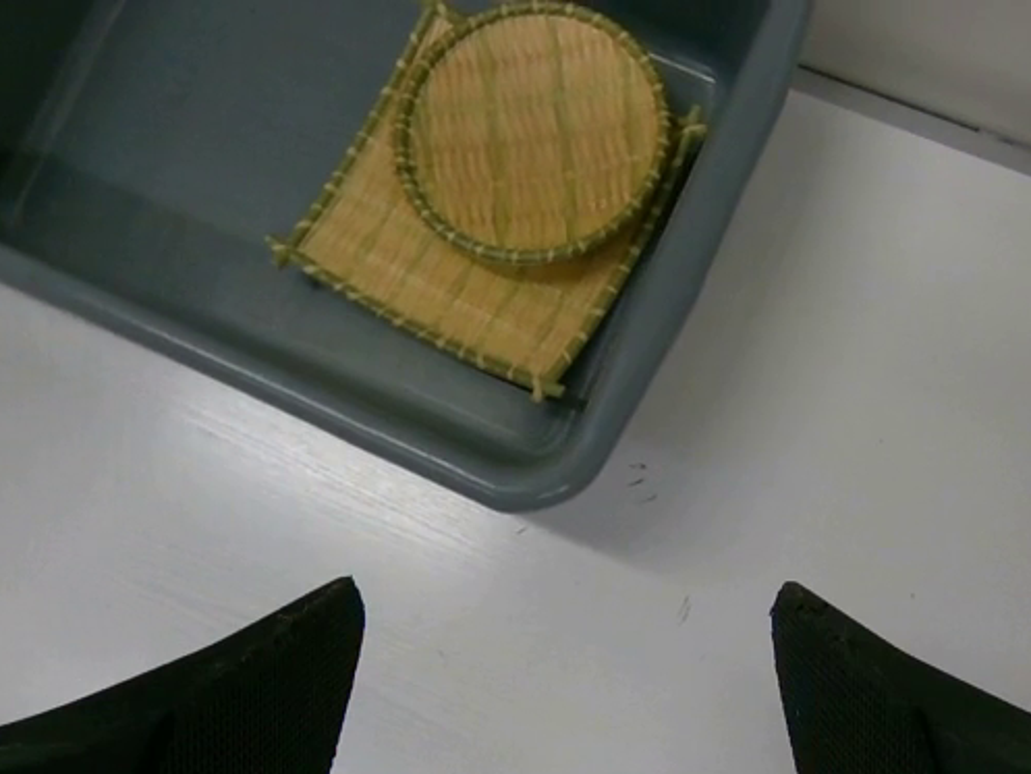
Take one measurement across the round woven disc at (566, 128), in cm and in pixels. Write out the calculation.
Real size ≈ 17.7 cm
Endpoints: (397, 150), (669, 116)
Apparent size = √((669 - 397)² + (150 - 116)²) = 274 px
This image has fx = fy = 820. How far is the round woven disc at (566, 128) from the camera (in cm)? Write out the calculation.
Depth = focal length × real size / apparent size = 820 × 17.7 / 274 = 53.0 cm
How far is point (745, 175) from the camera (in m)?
0.406
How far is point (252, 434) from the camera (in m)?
0.551
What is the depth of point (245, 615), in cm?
53.8
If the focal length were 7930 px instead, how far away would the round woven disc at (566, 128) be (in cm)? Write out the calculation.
Depth = focal length × real size / apparent size = 7930 × 17.7 / 274 = 512.3 cm
